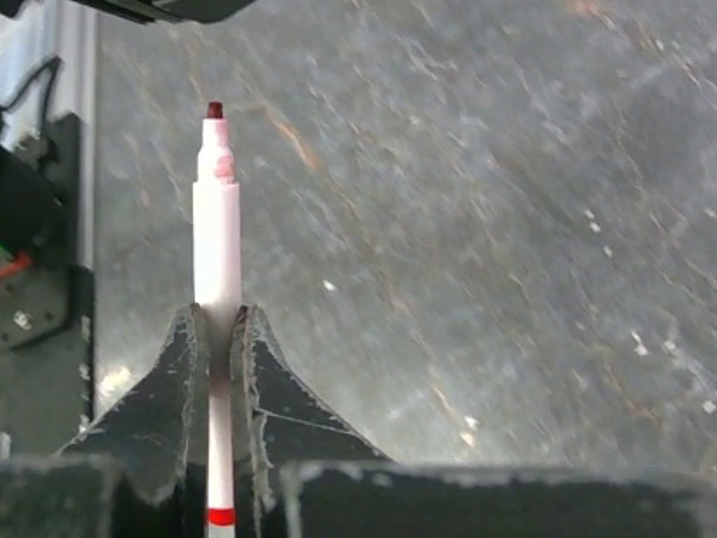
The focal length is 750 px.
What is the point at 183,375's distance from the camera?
0.343ft

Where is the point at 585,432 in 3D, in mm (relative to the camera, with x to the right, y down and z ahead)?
(89, 65, 322)

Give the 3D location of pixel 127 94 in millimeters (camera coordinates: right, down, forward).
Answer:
(-179, -136, 562)

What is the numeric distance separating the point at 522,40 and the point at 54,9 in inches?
18.30

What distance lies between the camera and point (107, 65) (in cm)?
59.3

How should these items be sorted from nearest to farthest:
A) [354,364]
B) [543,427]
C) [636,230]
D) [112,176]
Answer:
[543,427]
[636,230]
[354,364]
[112,176]

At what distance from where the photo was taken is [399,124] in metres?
0.43

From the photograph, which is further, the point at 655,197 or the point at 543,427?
the point at 655,197

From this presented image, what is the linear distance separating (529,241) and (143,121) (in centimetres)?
30.7

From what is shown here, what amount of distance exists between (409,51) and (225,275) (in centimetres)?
34.7

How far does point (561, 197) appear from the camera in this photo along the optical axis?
1.223 ft

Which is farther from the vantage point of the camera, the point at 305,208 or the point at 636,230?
the point at 305,208

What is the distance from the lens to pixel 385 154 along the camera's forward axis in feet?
1.41

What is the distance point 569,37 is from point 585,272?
5.38 inches

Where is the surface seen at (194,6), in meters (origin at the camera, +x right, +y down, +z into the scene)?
(-0.044, -0.070, 0.194)

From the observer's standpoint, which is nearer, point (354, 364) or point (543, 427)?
point (543, 427)

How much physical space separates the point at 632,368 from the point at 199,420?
0.27m

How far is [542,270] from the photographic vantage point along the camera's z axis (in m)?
0.36

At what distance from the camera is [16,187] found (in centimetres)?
47.4

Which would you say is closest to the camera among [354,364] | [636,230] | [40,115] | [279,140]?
[636,230]

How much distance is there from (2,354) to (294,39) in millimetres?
293

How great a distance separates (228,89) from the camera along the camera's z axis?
51.2cm

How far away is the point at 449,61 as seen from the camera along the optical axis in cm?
43.9
